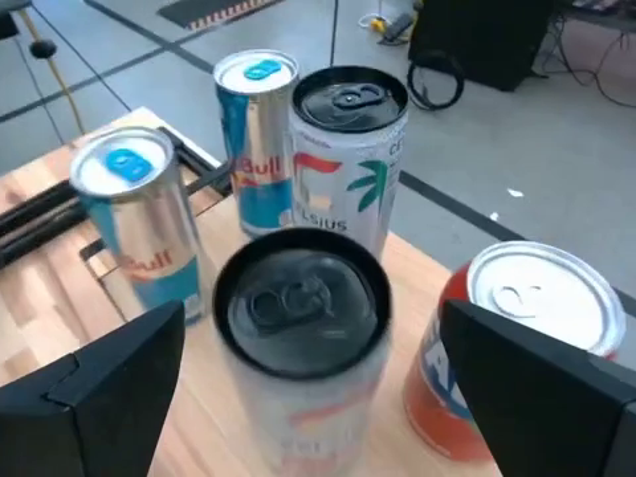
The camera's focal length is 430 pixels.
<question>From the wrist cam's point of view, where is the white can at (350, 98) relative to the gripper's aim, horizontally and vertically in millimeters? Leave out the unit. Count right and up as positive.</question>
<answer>23, 48</answer>
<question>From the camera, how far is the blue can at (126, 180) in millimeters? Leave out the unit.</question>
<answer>205</answer>
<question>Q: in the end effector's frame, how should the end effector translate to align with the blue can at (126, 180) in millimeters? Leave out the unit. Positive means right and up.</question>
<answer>-83, 11</answer>
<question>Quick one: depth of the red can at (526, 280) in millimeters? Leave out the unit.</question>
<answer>168</answer>
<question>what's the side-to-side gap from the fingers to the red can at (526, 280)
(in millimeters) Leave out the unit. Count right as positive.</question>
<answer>88</answer>
